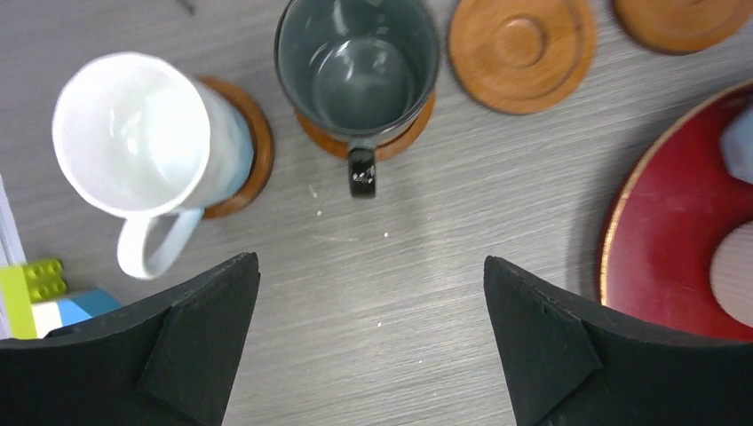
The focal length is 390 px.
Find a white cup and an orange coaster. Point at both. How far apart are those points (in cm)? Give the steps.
White cup: at (153, 138), depth ≈ 22.3 cm
Orange coaster: at (521, 43), depth ≈ 28.9 cm
Gap across the image ≈ 25.6 cm
Depth gap = 28.9 - 22.3 = 6.6 cm
Straight-line distance = sqrt(gap across the image^2 + depth gap^2) = sqrt(25.6^2 + 6.6^2) = 26.4 cm
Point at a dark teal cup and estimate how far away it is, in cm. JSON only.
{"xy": [356, 46], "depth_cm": 28.3}
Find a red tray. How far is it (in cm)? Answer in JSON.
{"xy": [683, 203], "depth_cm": 29.6}
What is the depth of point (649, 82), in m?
0.295
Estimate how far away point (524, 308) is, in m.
0.108
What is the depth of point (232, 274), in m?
0.122
